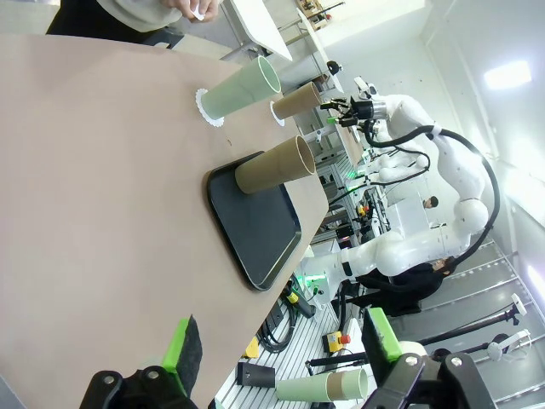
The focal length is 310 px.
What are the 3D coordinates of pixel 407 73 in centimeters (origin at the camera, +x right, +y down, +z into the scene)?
(240.7, -233.9, 473.2)

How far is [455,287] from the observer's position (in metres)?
3.83

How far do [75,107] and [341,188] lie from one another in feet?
7.68

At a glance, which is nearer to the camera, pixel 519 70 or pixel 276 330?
pixel 276 330

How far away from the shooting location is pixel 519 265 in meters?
3.37

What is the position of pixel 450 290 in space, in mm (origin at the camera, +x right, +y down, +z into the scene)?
(2607, 1229, 3829)

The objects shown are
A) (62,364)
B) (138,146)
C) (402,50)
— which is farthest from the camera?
(402,50)

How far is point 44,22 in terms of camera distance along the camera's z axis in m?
1.15

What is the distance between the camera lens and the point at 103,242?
1.118 feet

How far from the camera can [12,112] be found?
257mm

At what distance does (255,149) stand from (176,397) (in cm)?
74.5

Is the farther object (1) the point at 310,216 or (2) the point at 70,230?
(1) the point at 310,216

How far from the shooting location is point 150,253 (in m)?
0.40

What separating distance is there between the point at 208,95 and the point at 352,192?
196.6 centimetres

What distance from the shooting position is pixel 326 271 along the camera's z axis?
3.621 ft

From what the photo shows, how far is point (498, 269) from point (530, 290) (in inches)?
28.39

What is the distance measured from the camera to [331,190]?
2856mm

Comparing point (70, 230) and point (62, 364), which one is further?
point (70, 230)

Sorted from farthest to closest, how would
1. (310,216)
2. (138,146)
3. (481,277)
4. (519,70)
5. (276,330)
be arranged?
(481,277) > (519,70) > (310,216) > (276,330) > (138,146)

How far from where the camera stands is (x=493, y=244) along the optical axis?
410.1 centimetres

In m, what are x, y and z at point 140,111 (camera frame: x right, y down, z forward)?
(-0.216, -0.157, 0.463)

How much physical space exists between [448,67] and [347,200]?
3169 mm

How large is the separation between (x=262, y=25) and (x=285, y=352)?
142.8 centimetres
